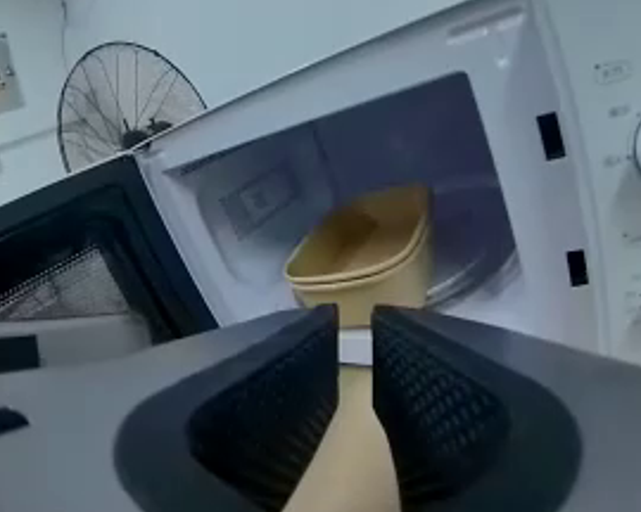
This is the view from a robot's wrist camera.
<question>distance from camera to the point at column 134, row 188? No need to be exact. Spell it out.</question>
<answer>Thirty-two centimetres</answer>
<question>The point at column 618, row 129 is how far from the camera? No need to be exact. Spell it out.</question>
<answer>Eleven centimetres</answer>
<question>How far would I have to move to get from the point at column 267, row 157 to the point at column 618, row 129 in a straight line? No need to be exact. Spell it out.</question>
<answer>Forty-two centimetres</answer>
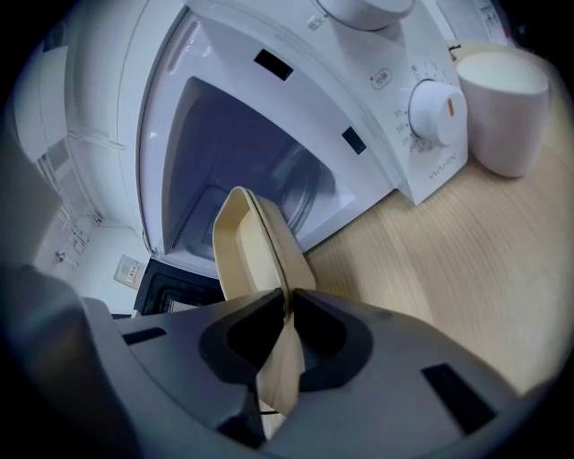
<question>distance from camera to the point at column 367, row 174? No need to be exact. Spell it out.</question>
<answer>Twelve centimetres</answer>
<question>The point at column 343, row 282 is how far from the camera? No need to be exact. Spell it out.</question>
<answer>Seventeen centimetres</answer>
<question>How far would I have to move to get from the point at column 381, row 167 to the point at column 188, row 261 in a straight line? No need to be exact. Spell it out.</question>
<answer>Thirty-five centimetres</answer>
